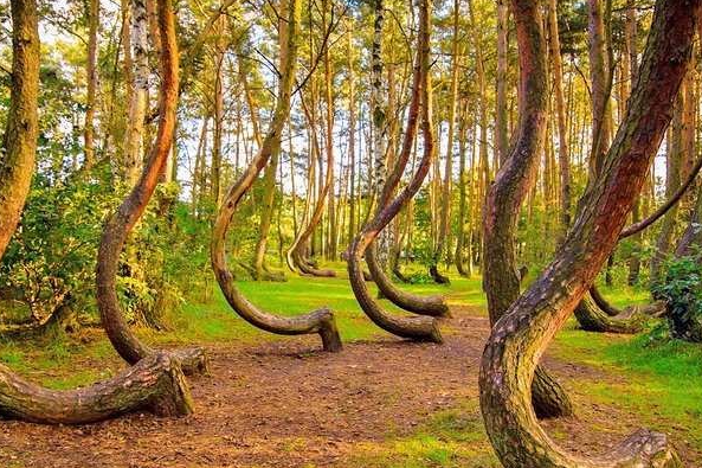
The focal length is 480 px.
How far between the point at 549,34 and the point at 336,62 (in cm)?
1250

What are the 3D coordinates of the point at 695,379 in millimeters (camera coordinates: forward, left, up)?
(5830, -3996, -1700)

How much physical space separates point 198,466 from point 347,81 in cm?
2725

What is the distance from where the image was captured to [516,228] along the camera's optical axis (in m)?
4.20

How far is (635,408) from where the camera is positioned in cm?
488

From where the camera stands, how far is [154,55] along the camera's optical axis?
9.88 meters

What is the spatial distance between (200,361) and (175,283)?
2.78 meters

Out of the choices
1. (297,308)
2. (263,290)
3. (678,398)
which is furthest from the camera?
(263,290)

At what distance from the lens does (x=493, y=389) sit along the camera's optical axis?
112 inches

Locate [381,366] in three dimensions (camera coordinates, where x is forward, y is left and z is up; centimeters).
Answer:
(662, -41, -182)

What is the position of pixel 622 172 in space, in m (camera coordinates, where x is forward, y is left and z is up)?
(2.97, -1.60, 0.36)

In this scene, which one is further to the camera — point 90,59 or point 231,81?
point 231,81

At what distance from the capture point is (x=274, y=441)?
386 cm

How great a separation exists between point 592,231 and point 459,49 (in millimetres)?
21248

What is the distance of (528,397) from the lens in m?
2.91

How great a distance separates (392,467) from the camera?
132 inches

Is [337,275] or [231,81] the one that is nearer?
[337,275]

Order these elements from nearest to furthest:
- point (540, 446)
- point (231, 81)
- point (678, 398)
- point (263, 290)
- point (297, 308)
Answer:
point (540, 446)
point (678, 398)
point (297, 308)
point (263, 290)
point (231, 81)

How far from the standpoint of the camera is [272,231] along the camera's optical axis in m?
35.6

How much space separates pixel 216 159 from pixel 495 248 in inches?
508

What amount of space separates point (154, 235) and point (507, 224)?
17.8ft

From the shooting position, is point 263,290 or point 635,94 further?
point 263,290

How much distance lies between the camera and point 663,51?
112 inches
